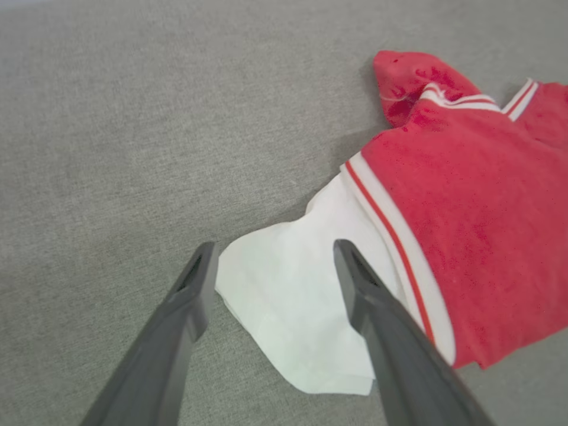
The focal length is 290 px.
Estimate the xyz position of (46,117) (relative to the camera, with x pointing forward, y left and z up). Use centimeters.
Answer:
(18.3, 15.8, 6.3)

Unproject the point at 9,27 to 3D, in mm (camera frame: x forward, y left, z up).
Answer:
(194, 201, 136)

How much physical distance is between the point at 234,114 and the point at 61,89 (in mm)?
120

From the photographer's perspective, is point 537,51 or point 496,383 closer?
point 496,383

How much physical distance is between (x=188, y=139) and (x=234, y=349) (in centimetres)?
13.7

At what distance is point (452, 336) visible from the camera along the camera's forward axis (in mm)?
177

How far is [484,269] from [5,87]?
1.120 ft

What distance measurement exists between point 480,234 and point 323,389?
141 millimetres

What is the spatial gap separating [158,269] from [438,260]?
17.3cm

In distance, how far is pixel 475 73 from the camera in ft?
0.92

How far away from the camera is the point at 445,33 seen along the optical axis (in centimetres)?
29.6

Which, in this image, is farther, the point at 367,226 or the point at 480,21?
the point at 480,21

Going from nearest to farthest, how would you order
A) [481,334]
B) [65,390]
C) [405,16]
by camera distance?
[65,390], [481,334], [405,16]

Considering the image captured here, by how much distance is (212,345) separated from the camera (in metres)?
0.17

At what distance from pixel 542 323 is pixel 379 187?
14.3cm

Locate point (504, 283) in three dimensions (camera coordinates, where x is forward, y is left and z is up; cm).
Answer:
(18.9, -14.2, -4.5)

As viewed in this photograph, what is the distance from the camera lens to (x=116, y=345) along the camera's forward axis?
0.15 m

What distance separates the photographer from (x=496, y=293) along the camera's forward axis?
187 millimetres

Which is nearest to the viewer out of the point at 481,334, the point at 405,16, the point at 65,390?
the point at 65,390

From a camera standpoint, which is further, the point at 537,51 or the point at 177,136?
the point at 537,51

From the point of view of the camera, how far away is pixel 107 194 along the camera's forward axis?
176 millimetres

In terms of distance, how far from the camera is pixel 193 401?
15.6 cm

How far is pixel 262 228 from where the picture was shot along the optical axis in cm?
18.8
